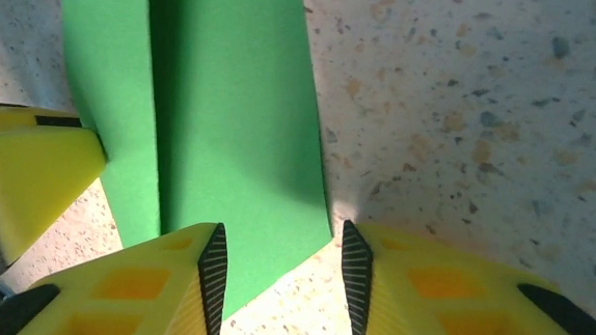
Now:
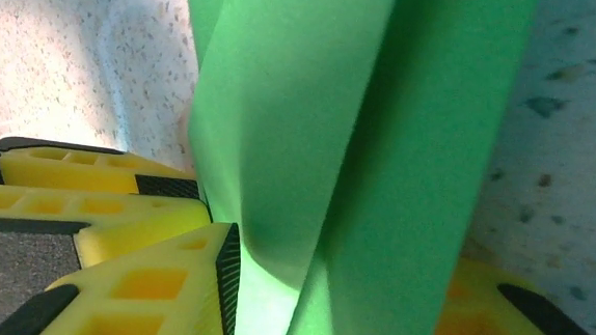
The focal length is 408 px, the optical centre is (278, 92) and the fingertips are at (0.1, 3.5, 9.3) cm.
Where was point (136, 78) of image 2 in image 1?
[29, 49]
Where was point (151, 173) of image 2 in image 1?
[47, 115]
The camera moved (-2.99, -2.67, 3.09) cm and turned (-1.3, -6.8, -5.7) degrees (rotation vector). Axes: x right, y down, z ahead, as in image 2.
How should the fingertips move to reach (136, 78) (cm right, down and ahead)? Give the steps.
Same point in image 1: (29, 49)
Lens distortion: small
With the camera's turn undone = (29, 49) rotated by (1.3, 6.8, 5.7) degrees = (96, 22)
Shift in y = 22 − 78 = -56 px
Pixels from centre = 22 − 92 = -70 px
Depth = (focal length × move down − pixels from centre × move ahead) ÷ shift = (408 × (-2.67) − (-70) × 3.09) ÷ (-56) = (-1089.36 − (-216.3)) ÷ (-56) = -873.06 ÷ (-56) = 15.6 cm
Right of the camera = (x − centre x) × depth ÷ focal length = (136 − 278) × 15.6 ÷ 408 = -5.4 cm
Down from the camera = (y − centre y) × depth ÷ focal length = (78 − 92) × 15.6 ÷ 408 = -0.5 cm
Offset = (right, down, depth) − fingertips = (-5.4, -0.5, 15.6) − (0.1, 3.5, 9.3) = (-5.5, -4.0, 6.3) cm
Would closing now pinch that exact spot? no
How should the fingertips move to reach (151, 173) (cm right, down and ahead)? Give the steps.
Same point in image 1: (47, 115)
Lens distortion: small
With the camera's turn undone = (47, 115) rotated by (1.3, 6.8, 5.7) degrees = (107, 85)
Shift in y = 85 − 173 = -88 px
Pixels from centre = 85 − 92 = -7 px
Depth = (focal length × move down − pixels from centre × move ahead) ÷ shift = (408 × (-2.67) − (-7) × 3.09) ÷ (-88) = (-1089.36 − (-21.63)) ÷ (-88) = -1067.73 ÷ (-88) = 12.1 cm
Right of the camera = (x − centre x) × depth ÷ focal length = (151 − 278) × 12.1 ÷ 408 = -3.8 cm
Down from the camera = (y − centre y) × depth ÷ focal length = (173 − 92) × 12.1 ÷ 408 = 2.4 cm
Offset = (right, down, depth) − fingertips = (-3.8, 2.4, 12.1) − (0.1, 3.5, 9.3) = (-3.9, -1.1, 2.8) cm
Would closing now pinch that exact spot? no
